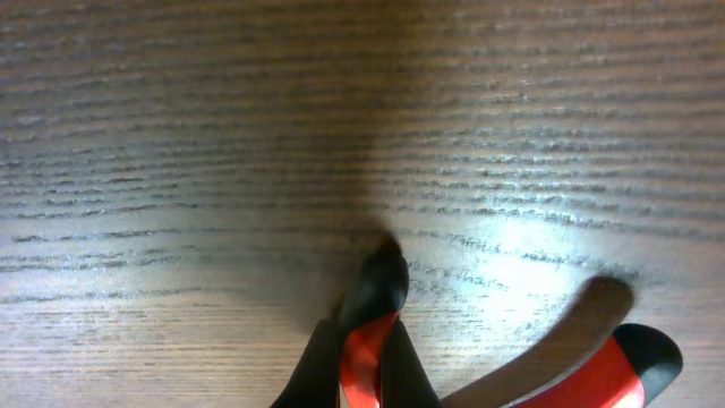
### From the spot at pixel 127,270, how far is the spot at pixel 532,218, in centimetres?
9.8

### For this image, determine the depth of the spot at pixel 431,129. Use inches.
2.8

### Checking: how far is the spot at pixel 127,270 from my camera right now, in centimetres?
9.2

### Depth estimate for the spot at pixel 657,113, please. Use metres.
0.068

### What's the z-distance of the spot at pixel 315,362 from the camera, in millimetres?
69

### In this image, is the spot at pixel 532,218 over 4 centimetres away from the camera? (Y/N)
Y.

